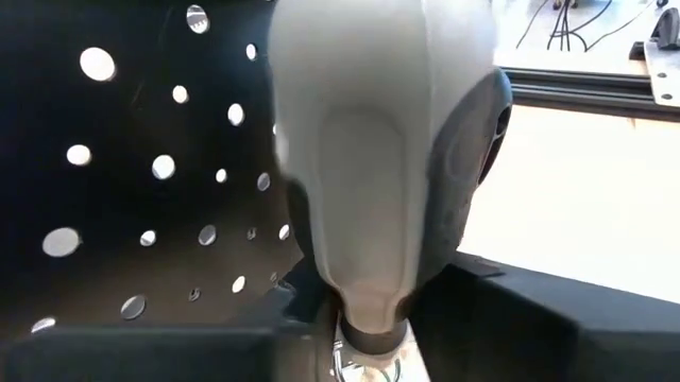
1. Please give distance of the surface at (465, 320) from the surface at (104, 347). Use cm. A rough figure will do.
6
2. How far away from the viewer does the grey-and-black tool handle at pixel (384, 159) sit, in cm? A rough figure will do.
6
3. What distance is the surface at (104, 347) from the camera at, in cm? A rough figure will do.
4
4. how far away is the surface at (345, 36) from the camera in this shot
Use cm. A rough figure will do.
5
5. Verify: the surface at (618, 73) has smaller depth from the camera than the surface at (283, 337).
No
